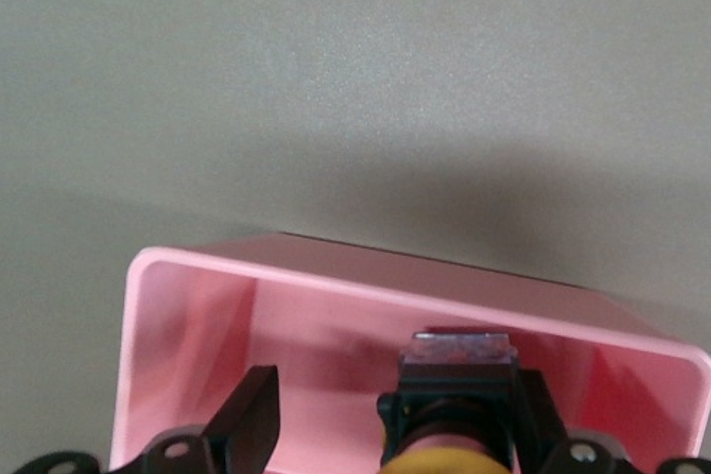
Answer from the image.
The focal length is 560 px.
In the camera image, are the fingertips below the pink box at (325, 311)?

Yes.

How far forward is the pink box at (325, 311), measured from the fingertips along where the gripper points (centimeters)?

Approximately 4.4 cm.

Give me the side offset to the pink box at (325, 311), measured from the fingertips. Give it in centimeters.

Left by 3.0 cm.

